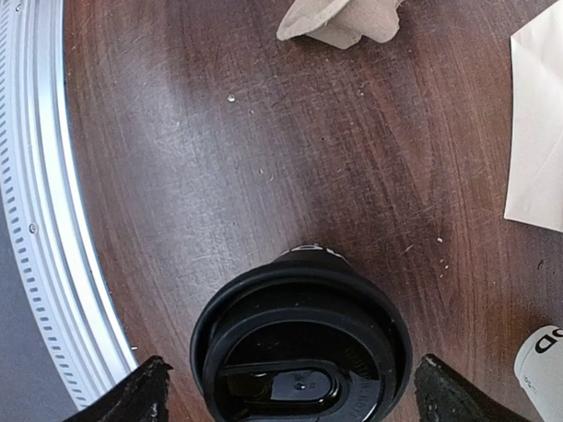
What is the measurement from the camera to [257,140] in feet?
0.708

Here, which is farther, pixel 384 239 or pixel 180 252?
pixel 180 252

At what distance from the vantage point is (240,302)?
103 millimetres

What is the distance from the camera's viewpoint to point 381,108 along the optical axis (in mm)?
203

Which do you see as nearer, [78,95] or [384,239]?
[384,239]

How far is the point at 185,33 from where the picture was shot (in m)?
0.216

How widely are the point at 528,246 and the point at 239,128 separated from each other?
245 mm

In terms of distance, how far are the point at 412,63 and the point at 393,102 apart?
0.117 feet

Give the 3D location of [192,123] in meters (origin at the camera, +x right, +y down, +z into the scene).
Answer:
(-0.067, -0.065, 0.221)

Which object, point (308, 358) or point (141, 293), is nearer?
point (308, 358)

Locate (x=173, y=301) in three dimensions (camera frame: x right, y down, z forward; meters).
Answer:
(-0.087, 0.073, 0.236)

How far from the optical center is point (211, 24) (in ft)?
0.697

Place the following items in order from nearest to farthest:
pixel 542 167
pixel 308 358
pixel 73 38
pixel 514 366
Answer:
pixel 308 358, pixel 542 167, pixel 514 366, pixel 73 38

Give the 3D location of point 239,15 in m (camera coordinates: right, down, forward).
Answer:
(-0.034, -0.152, 0.209)

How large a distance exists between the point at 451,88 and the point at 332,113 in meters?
0.093

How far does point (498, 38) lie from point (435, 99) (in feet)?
0.294

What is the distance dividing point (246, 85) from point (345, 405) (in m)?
0.205

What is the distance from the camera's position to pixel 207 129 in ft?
0.721

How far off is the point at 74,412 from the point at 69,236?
0.229m

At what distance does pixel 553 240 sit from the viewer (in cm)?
19.1

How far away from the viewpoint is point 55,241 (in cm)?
24.7

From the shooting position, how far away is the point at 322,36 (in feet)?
0.613

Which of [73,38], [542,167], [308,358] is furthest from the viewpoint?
[73,38]
